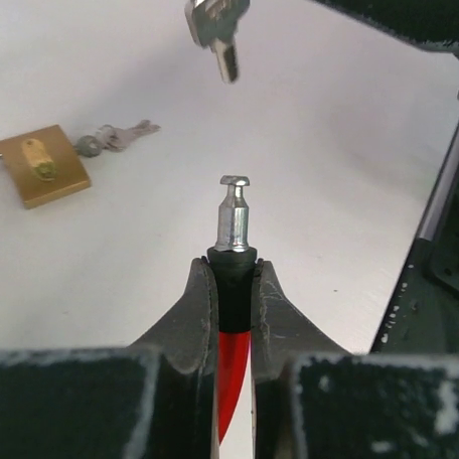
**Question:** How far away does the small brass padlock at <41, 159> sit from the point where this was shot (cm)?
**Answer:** I'd say 29.5 cm.

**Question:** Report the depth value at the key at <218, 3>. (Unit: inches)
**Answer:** The camera is 4.2 in from the key at <218, 3>.

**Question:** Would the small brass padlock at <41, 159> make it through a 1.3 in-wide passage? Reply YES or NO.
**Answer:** NO

